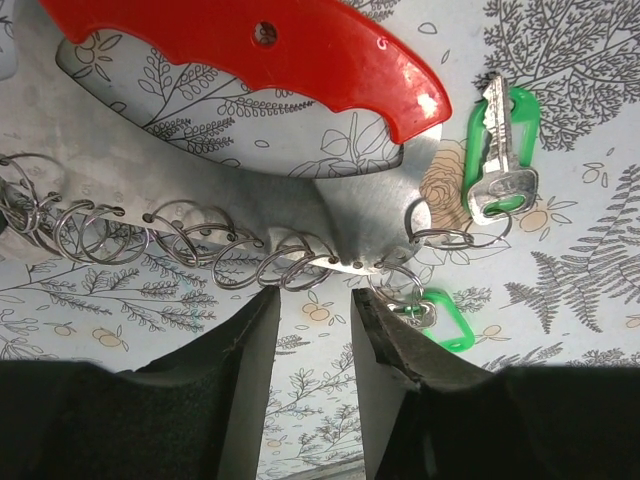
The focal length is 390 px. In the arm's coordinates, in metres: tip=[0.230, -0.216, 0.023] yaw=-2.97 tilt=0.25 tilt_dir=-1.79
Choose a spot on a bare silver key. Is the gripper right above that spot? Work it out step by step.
Bare silver key: at (505, 180)
Where the gripper would land: (309, 269)
Gap right in the image ≈ 0.069 m
Gap up in the image ≈ 0.042 m
Image right, in the arm's axes = (cos(yaw), sin(yaw)) = (cos(-2.97), sin(-2.97)) = (-0.985, -0.171)
Image up, in the arm's axes = (-sin(yaw), cos(yaw)) = (0.171, -0.985)
Move = gap right * image right + gap up * image up = 0.069 * (-0.985, -0.171) + 0.042 * (0.171, -0.985) = (-0.061, -0.053) m
New position = tip + move = (0.230, -0.216) + (-0.061, -0.053) = (0.169, -0.269) m
Distance to move = sqrt((-0.061)^2 + (-0.053)^2) = 0.081 m
Lined up (within 0.02 m)? 0.081 >= 0.02, so no
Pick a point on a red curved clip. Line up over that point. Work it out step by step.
Red curved clip: at (330, 55)
Where the gripper would land: (309, 269)
Gap right in the image ≈ 0.007 m
Gap up in the image ≈ 0.082 m
Image right, in the arm's axes = (cos(yaw), sin(yaw)) = (cos(-2.97), sin(-2.97)) = (-0.985, -0.171)
Image up, in the arm's axes = (-sin(yaw), cos(yaw)) = (0.171, -0.985)
Move = gap right * image right + gap up * image up = 0.007 * (-0.985, -0.171) + 0.082 * (0.171, -0.985) = (0.007, -0.082) m
New position = tip + move = (0.230, -0.216) + (0.007, -0.082) = (0.237, -0.298) m
Distance to move = sqrt(0.007^2 + (-0.082)^2) = 0.082 m
Lined up before the move (within 0.02 m)? 0.082 >= 0.02, so no
